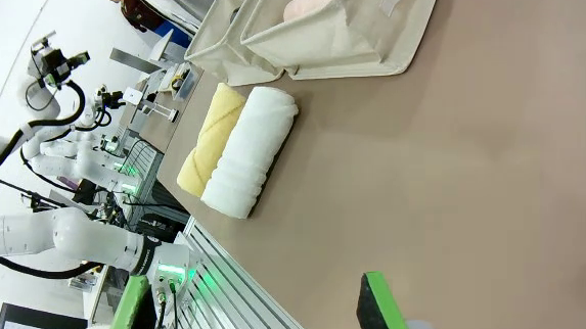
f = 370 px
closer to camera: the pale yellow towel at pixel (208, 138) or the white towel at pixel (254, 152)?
the white towel
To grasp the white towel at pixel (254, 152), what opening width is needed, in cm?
7.9 cm
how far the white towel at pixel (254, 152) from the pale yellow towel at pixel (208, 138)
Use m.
0.183 m
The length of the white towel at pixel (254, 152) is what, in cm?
20.8 cm
